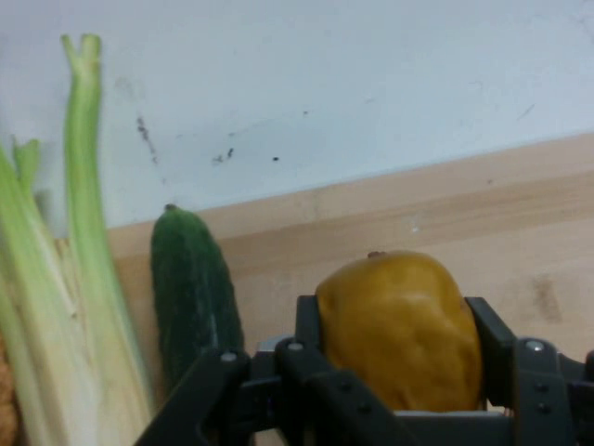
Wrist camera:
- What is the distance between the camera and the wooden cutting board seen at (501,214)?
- Roughly 27.7 cm
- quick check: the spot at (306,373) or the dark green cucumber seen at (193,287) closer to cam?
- The spot at (306,373)
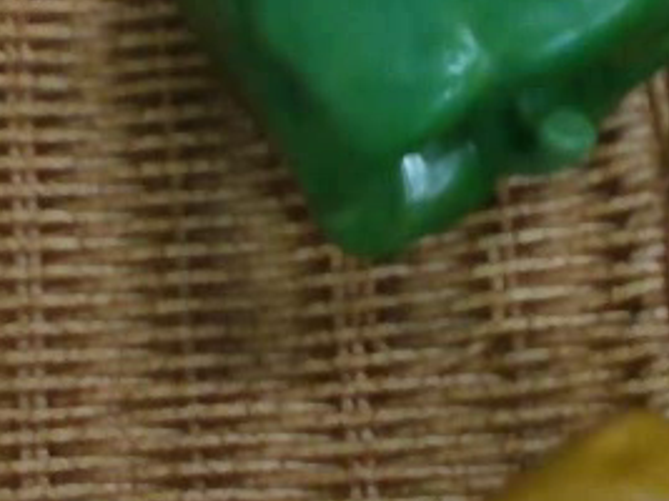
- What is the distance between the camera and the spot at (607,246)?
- Roughly 25.1 cm
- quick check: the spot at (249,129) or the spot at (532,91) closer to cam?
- The spot at (532,91)
